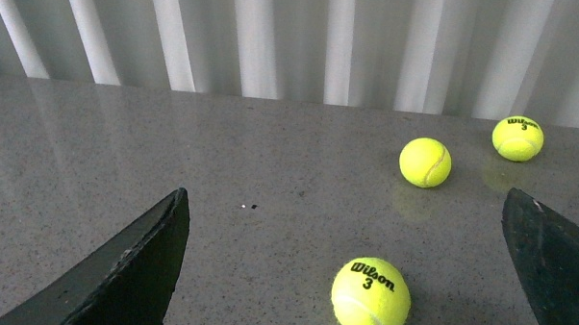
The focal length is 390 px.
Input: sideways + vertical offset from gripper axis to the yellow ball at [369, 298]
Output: Right 0.043 metres, then down 0.216 metres.
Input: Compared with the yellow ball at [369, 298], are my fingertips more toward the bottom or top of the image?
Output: Top.
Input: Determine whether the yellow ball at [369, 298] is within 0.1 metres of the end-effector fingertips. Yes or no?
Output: No.
